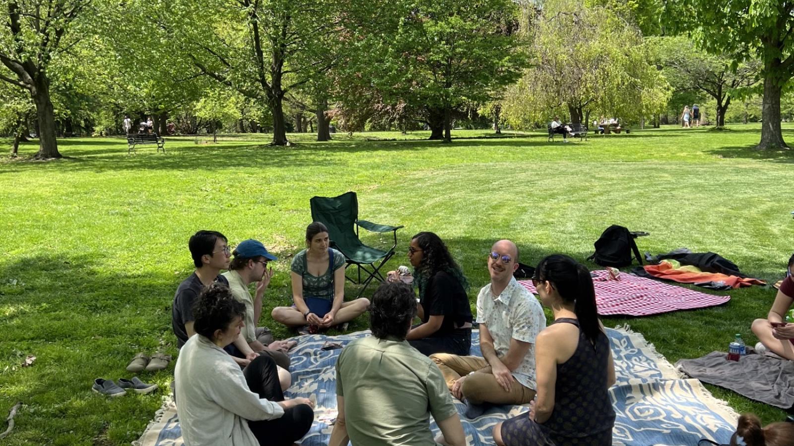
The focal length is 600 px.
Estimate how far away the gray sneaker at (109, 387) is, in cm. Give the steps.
Edges: (93, 383), (126, 394)
True size across the view ≈ 24.3 cm
Size in the image = √((126 − 93)² + (394 − 383)²) = 35 px
Distance from the camera = focal length × true size / size in the image = 600 × 24.3 / 35 = 416.6 cm
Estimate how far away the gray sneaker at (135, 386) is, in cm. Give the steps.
Edges: (118, 379), (157, 388)
True size across the view ≈ 28.2 cm
Size in the image = √((157 − 118)² + (388 − 379)²) = 40 px
Distance from the camera = focal length × true size / size in the image = 600 × 28.2 / 40 = 423.0 cm
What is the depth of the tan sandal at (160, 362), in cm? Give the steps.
Edges: (145, 370), (171, 356)
True size across the view ≈ 22.7 cm
Size in the image = √((171 − 145)² + (370 − 356)²) = 30 px
Distance from the camera = focal length × true size / size in the image = 600 × 22.7 / 30 = 454.0 cm
